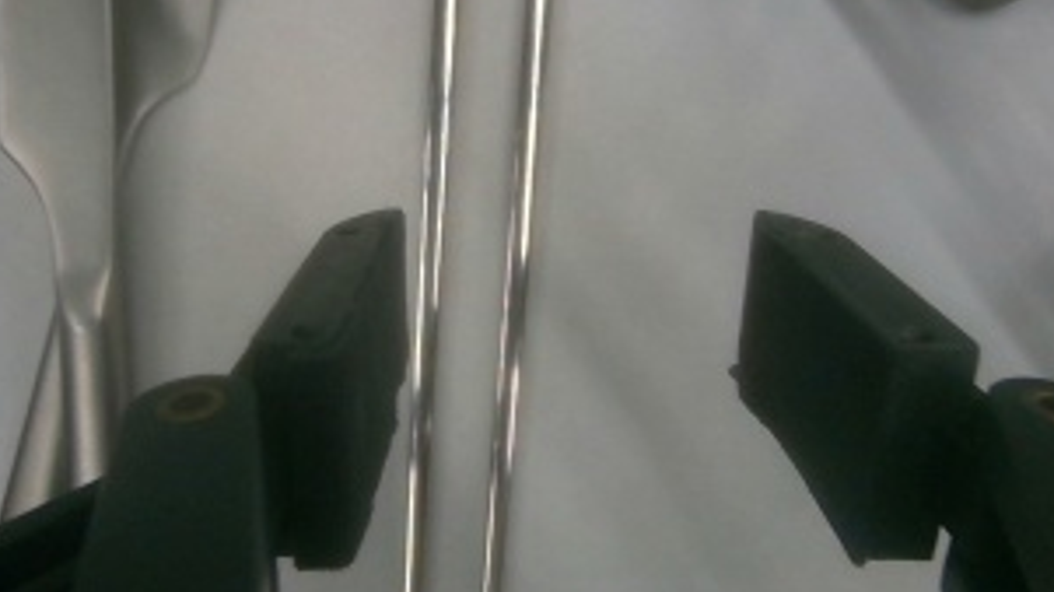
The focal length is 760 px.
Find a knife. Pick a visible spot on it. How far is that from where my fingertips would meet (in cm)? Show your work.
Where the fingertips would meet: pixel (566, 258), depth ~ 11.2 cm
Knife: pixel (57, 120), depth ~ 14.4 cm
Forward = object depth - fingertip depth = 14.4 - 11.2 = 3.2 cm
Right of the fingertips ~ -9.4 cm
Down from the fingertips ~ -2.4 cm
Straight-line distance = sqrt(forward**2 + right**2 + down**2) = sqrt(3.2**2 + (-9.4)**2 + (-2.4)**2) = 10.2 cm
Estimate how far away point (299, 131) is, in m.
0.16
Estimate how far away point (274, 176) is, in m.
0.16
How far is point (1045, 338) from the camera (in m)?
0.17
